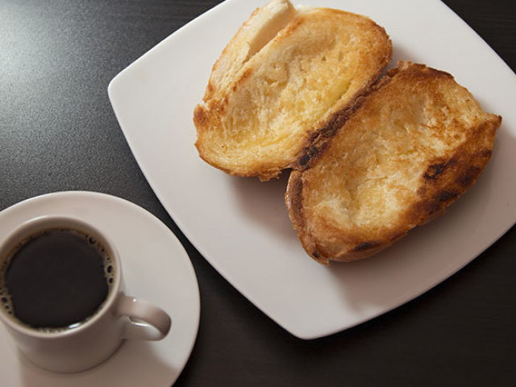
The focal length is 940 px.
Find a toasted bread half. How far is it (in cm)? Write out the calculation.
Pixel: (389, 164)
Edge pixels: (300, 238), (471, 94)
Span in pixels = sqrt((471 - 300)^2 + (238 - 94)^2) = 224 px
Physical span: about 12.1 cm
Depth = focal length * physical span / span in pixels = 940 * 12.1 / 224 = 50.8 cm
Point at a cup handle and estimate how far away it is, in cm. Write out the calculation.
Pixel: (143, 319)
Edge pixels: (118, 304), (167, 333)
Span in pixels = sqrt((167 - 118)^2 + (333 - 304)^2) = 57 px
Physical span: about 2.6 cm
Depth = focal length * physical span / span in pixels = 940 * 2.6 / 57 = 42.9 cm
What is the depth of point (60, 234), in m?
0.428
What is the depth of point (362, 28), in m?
0.552
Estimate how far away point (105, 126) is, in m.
0.555
